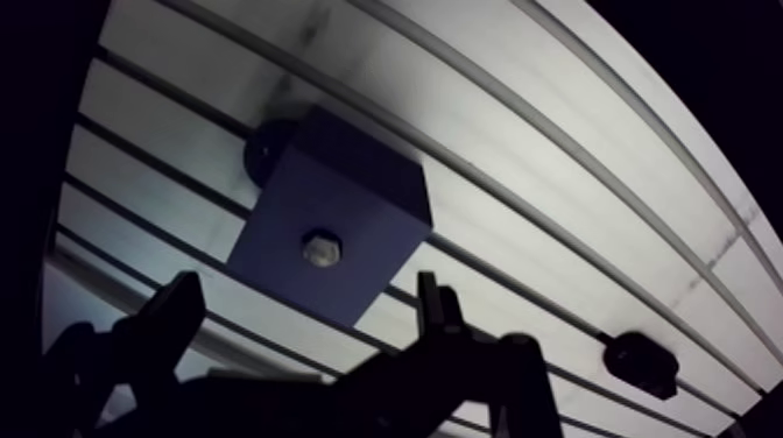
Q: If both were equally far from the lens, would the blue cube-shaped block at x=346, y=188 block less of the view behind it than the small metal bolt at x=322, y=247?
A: no
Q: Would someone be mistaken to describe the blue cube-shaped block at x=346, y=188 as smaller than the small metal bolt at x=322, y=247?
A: yes
